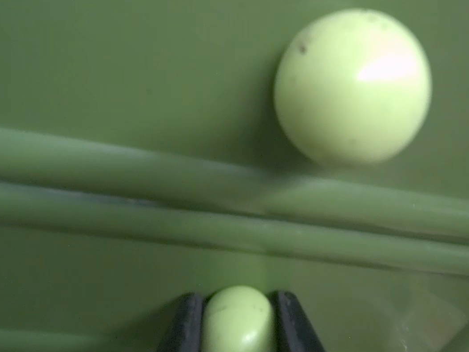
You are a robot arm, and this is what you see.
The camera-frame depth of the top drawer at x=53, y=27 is 2.2 in.
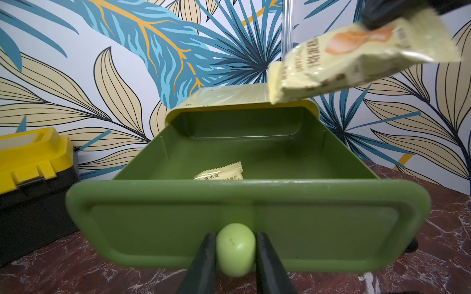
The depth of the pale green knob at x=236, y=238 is 3.3 in.
